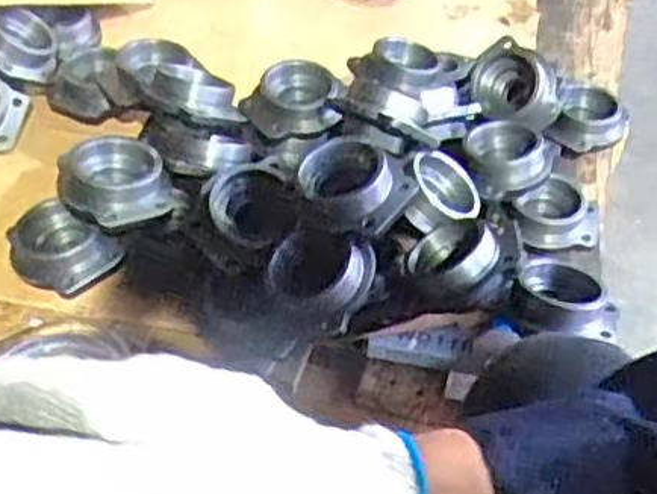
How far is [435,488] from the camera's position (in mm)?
242

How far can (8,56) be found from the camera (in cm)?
103.7

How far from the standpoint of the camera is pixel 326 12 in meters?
1.364

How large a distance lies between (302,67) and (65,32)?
360 millimetres

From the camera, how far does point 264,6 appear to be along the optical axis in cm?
136.9

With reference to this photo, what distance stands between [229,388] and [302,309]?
0.527m

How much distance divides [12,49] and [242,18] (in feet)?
1.408

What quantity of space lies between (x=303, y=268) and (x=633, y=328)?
53.7cm

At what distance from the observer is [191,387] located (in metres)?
0.247

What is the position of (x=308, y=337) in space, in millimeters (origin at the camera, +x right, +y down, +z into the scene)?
(-18, 82, 792)

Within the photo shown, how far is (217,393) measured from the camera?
0.247 meters

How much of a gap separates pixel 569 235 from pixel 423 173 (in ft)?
0.585

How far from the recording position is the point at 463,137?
950 millimetres

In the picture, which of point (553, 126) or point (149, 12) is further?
point (149, 12)

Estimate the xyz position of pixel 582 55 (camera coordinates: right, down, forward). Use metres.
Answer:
(0.379, -0.286, 1.264)

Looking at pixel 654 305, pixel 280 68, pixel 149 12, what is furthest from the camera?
pixel 149 12

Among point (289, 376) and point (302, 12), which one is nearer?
point (289, 376)

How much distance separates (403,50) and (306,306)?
15.86 inches

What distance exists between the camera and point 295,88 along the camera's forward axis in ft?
3.259

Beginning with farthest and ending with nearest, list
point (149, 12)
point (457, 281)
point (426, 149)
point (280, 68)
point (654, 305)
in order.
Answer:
point (149, 12)
point (654, 305)
point (280, 68)
point (426, 149)
point (457, 281)

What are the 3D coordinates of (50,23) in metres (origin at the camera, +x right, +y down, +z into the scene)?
(-0.353, -0.285, 1.135)

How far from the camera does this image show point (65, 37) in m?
1.144
